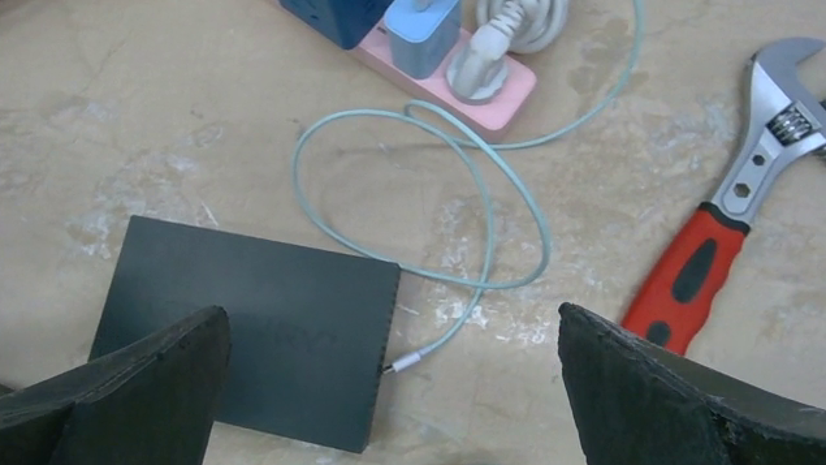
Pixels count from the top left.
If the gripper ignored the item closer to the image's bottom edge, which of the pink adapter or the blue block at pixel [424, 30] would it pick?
the blue block

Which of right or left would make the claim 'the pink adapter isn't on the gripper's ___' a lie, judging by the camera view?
right

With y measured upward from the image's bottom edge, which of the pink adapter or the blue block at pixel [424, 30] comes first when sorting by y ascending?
the pink adapter

